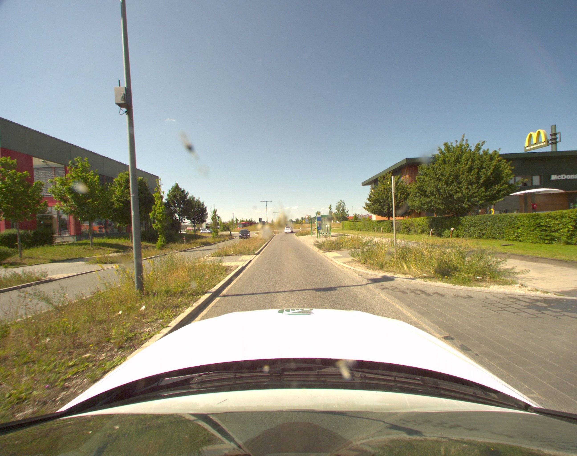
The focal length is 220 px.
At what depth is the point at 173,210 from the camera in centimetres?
3580

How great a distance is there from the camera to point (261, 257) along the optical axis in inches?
446

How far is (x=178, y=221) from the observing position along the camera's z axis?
37.4 m

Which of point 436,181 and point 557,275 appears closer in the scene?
point 557,275

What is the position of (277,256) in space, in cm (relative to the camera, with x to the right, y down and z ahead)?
(-82, 157, 1172)

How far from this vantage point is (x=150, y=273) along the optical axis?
5.23m

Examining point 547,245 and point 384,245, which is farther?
point 547,245

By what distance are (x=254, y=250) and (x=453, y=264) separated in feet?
31.3

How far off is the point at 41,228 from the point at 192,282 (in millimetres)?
25889

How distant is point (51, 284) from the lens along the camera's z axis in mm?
7702

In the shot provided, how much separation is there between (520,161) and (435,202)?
28.9m

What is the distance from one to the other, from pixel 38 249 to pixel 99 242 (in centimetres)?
499

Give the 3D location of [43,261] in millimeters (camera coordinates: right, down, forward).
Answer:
(-16339, 2247, 14186)

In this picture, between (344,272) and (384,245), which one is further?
(384,245)

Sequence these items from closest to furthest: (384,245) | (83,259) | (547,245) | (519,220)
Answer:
(384,245), (547,245), (519,220), (83,259)

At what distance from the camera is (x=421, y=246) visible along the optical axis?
6.99m

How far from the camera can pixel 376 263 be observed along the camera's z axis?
24.5ft

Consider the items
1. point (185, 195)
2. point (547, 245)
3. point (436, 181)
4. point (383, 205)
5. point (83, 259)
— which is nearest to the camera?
point (547, 245)

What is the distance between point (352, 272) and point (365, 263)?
1.31 meters

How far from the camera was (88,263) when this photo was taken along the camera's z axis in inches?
493

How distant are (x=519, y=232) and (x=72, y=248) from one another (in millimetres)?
31116

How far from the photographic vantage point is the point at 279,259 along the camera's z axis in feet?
33.6

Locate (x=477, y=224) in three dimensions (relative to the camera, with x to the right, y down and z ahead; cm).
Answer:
(1082, -14, 1261)
